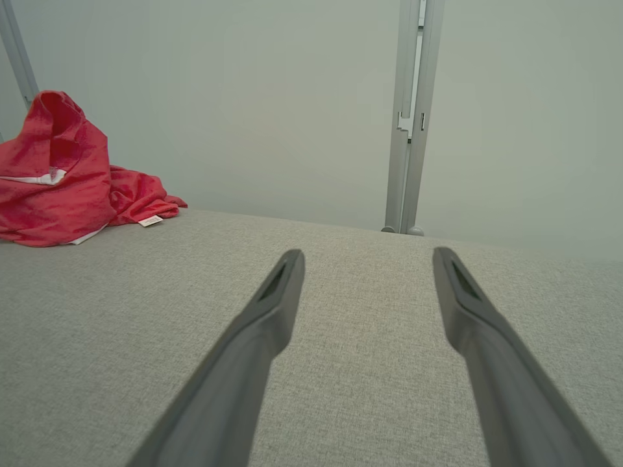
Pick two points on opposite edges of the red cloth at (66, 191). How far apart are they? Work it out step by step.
True span: about 16.7 cm
Edges: (20, 242), (107, 147)
Apparent span = sqrt((107 - 20)^2 + (242 - 147)^2) = 129 px
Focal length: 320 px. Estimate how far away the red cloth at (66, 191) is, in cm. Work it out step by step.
Distance = focal length * true span / apparent span = 320 * 16.7 / 129 = 41.4 cm
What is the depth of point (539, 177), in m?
0.66
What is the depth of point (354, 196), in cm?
76.9
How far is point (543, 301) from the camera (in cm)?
33.6
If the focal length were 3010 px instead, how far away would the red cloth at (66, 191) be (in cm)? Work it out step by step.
Distance = focal length * true span / apparent span = 3010 * 16.7 / 129 = 389.7 cm
